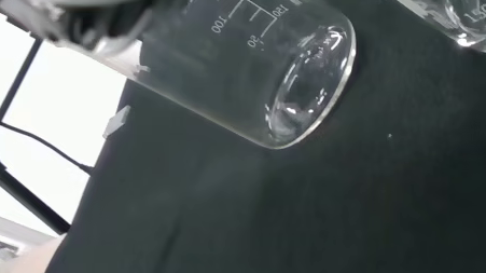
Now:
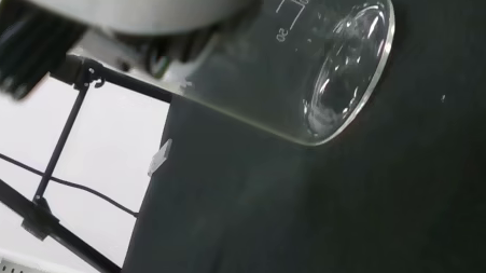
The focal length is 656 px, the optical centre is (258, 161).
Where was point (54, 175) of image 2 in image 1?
[4, 121]
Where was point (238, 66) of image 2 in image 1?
[211, 69]
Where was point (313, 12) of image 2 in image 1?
[282, 25]
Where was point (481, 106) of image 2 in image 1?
[420, 149]
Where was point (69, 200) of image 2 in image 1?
[15, 146]
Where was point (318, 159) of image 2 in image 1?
[275, 162]
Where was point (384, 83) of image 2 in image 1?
[341, 106]
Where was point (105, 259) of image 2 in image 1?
[49, 210]
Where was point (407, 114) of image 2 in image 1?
[359, 141]
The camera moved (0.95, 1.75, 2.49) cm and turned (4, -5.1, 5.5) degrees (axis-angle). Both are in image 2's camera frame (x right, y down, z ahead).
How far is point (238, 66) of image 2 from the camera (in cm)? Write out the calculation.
Match in image 1: (211, 69)
Lens distortion: small
With the camera's turn undone = (211, 69) rotated by (-4, 5.1, -5.5) degrees = (263, 118)
Shift in y = 118 − 66 = 52 px
Pixels from centre = 118 − 161 = -43 px
Depth = (focal length × move down − pixels from centre × move ahead) / shift = (656 × 1.75 − (-43) × 2.49) / 52 = (1148 − (-107.07)) / 52 = 1255.07 / 52 = 24.1 cm
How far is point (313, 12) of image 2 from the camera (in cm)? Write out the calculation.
Match in image 1: (282, 25)
Lens distortion: small
With the camera's turn undone = (282, 25) rotated by (-4, 5.1, -5.5) degrees = (329, 67)
Shift in y = 67 − 12 = 55 px
Pixels from centre = 67 − 161 = -94 px
Depth = (focal length × move down − pixels from centre × move ahead) / shift = (656 × 1.75 − (-94) × 2.49) / 55 = (1148 − (-234.06)) / 55 = 1382.06 / 55 = 25.1 cm
